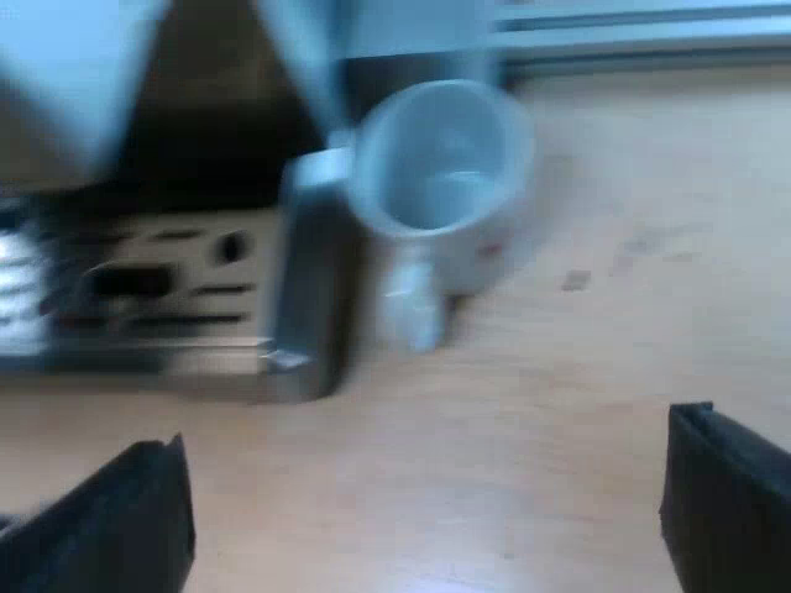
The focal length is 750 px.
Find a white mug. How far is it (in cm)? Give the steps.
Location: (440, 179)
Edge pixels: (440, 80), (440, 341)
Span in pixels = 341 - 80 = 261 px
Actual span ≈ 14.5 cm
Distance = focal length × actual span / span in pixels = 750 × 14.5 / 261 = 41.7 cm
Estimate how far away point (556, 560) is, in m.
0.39
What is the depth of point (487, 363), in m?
0.42
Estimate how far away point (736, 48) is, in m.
0.43
